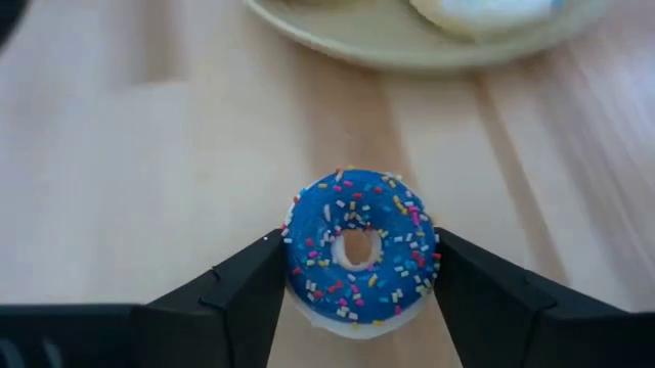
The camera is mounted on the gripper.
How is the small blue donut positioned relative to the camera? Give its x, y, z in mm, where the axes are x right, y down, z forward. [9, 4, 96]
